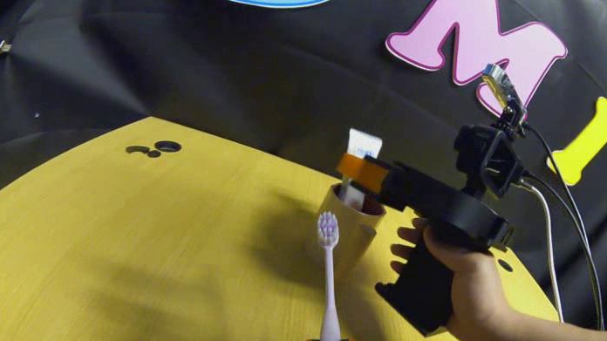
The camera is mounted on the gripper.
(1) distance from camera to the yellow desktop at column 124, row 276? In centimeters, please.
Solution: 21.1 cm
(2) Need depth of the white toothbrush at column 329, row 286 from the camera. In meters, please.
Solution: 0.144 m
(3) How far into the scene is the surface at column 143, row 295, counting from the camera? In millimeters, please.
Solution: 202 mm
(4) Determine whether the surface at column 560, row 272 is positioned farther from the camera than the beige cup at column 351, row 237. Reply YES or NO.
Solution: YES
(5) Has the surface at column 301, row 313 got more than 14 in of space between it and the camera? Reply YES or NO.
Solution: NO
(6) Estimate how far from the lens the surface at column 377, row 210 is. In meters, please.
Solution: 0.335 m
